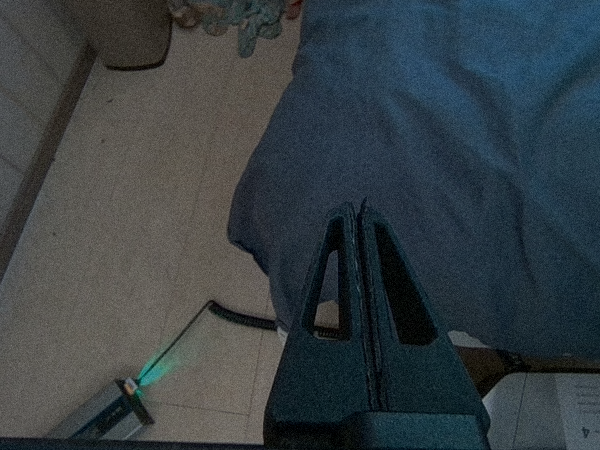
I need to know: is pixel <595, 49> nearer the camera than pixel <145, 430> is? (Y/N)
Y
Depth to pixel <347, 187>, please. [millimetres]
276mm
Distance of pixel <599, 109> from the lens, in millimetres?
278mm
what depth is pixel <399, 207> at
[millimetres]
273mm
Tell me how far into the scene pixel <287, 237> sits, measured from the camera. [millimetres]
306mm
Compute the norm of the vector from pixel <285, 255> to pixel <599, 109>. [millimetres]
252mm
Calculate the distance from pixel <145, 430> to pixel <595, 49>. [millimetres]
976mm
